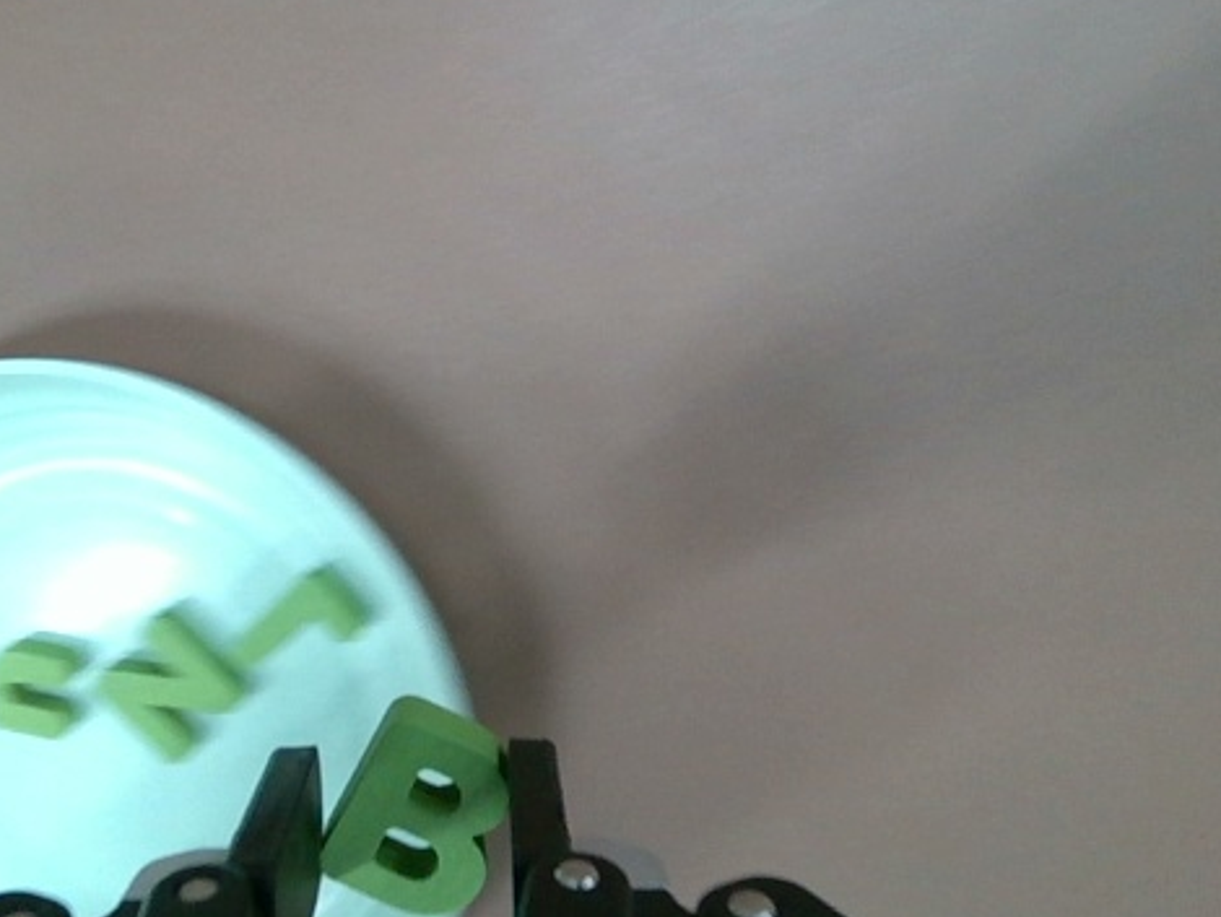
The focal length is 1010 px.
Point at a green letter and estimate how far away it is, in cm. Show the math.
Pixel: (424, 798)
Edge pixels: (385, 902), (463, 718)
Size in the image = sqrt((463 - 385)^2 + (902 - 718)^2) = 200 px
Physical size ≈ 3.3 cm
Depth = focal length * physical size / size in the image = 1010 * 3.3 / 200 = 16.7 cm
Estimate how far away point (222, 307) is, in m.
0.208
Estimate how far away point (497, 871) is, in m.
0.226
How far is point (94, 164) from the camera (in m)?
0.205
